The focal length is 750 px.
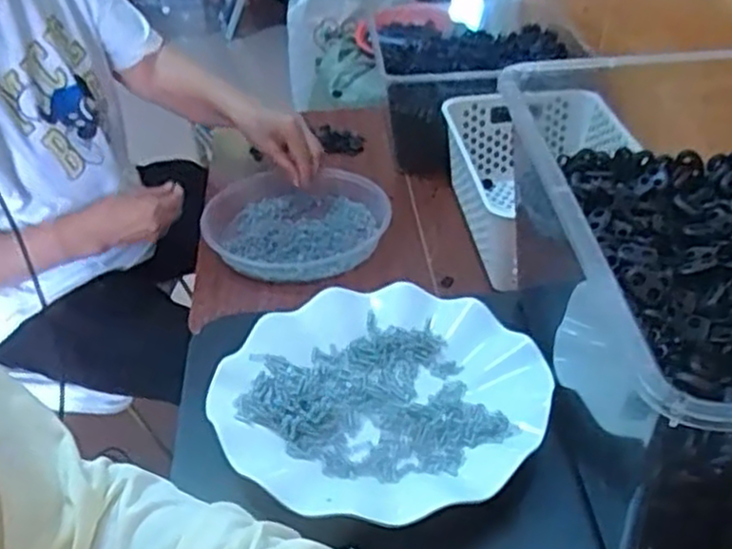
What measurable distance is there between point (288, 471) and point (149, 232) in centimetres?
73.1

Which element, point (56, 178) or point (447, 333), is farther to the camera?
point (56, 178)

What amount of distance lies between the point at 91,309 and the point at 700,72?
84.4 centimetres

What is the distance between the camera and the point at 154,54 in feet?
3.779

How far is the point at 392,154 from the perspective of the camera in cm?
115.8

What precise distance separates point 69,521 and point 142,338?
706mm

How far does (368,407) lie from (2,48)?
0.747m

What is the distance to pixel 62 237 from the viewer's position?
3.357 feet

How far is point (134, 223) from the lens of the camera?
1.040 meters

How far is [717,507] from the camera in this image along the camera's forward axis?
281 mm

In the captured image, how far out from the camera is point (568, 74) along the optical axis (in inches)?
42.59

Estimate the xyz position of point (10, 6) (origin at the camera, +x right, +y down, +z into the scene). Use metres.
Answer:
(-0.426, -0.312, 0.976)

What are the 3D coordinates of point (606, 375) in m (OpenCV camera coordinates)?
(0.137, 0.059, 0.422)

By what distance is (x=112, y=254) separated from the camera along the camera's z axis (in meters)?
1.071

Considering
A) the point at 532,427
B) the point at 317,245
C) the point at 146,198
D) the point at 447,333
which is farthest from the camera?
the point at 146,198

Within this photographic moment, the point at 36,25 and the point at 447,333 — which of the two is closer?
the point at 447,333

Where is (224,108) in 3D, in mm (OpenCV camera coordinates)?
(-193, -219, 1089)

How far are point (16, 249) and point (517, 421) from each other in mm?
774

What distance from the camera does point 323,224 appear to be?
1003 millimetres

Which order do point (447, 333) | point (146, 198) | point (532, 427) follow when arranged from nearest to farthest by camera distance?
point (532, 427)
point (447, 333)
point (146, 198)

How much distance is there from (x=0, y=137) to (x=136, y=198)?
0.181 meters

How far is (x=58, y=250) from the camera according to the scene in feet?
3.343
